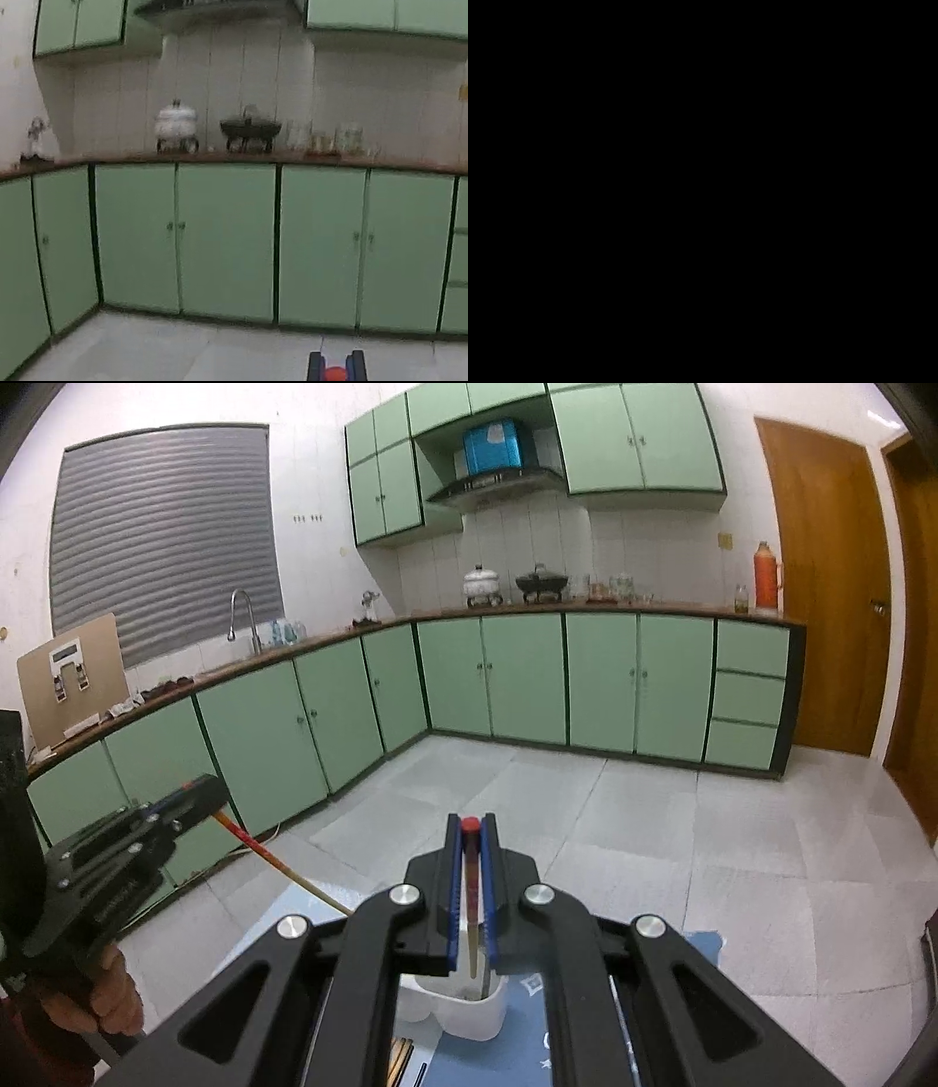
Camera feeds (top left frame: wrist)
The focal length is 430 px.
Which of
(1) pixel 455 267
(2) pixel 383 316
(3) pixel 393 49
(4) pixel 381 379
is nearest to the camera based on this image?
(4) pixel 381 379

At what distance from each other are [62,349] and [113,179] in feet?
2.654

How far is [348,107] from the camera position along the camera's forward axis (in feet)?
7.117

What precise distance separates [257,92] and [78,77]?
1.221 metres

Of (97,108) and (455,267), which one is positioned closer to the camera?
(455,267)

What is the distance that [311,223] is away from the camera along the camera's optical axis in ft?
5.786

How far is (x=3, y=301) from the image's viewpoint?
56.29 inches

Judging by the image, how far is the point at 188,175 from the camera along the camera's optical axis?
1900 millimetres

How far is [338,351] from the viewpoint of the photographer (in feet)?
5.492

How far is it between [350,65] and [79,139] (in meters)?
1.719

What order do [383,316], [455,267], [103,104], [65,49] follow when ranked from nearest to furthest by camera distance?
[455,267] → [383,316] → [65,49] → [103,104]

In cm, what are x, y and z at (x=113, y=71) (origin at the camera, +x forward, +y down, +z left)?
(256.0, -74.2, 77.5)

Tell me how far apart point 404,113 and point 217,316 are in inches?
54.73

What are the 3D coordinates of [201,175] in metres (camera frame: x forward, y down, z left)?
(1.883, -0.067, 0.142)

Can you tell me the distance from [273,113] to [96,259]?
3.893 feet

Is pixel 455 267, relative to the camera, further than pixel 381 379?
Yes

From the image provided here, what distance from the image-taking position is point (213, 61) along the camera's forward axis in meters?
2.362

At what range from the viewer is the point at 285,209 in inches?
70.41

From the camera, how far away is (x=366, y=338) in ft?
5.782

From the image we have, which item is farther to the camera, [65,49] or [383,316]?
[65,49]

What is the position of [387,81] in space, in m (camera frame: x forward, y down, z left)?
(2.097, -0.588, -0.767)

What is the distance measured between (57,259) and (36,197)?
1.022 ft

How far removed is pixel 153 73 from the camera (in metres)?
2.480
